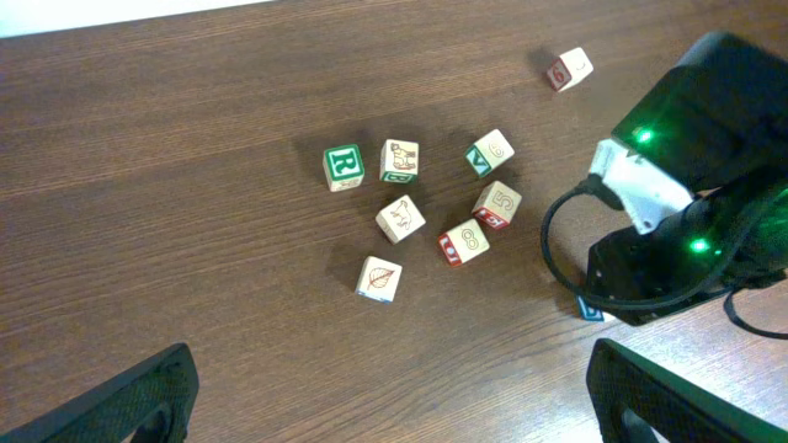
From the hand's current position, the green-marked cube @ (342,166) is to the left.
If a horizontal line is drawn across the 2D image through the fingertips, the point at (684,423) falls below it.
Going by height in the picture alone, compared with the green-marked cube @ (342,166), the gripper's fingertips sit lower.
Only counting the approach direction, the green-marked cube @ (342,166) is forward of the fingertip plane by 262 mm.
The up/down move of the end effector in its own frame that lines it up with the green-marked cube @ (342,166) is 37 mm down.
